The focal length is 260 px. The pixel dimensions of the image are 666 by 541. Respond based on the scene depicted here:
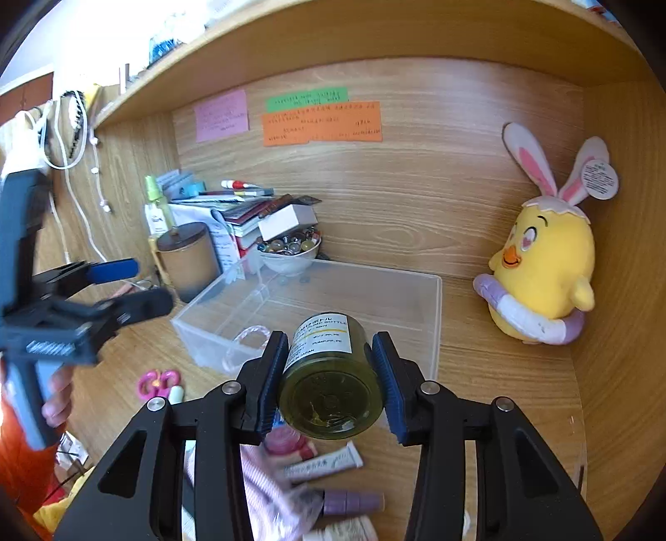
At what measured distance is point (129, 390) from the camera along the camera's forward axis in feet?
0.77

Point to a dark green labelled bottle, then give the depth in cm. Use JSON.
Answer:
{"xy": [331, 375], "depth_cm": 8.3}

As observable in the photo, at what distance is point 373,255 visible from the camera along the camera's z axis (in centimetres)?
43.8

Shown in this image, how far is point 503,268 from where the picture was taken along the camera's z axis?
25.4 cm

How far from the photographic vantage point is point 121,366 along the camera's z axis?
266 mm

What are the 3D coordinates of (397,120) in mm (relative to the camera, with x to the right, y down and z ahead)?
(98, -221, 308)

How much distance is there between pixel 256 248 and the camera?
42.3 cm

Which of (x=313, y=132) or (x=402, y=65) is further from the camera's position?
(x=313, y=132)

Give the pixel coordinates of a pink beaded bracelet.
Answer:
[250,335]

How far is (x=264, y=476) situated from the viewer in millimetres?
131

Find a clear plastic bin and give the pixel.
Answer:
[433,333]

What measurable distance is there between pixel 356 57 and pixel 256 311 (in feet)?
1.29

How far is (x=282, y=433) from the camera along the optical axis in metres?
0.19

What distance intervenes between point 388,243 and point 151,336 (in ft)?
1.35

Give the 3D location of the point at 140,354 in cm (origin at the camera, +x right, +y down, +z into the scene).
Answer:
(-27.5, 11.5, 28.9)

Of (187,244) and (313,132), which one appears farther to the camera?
(313,132)

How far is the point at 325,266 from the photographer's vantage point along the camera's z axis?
1.057 feet

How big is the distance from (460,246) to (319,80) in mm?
342

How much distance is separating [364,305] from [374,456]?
0.19 metres

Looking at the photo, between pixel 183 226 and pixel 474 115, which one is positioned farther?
pixel 183 226
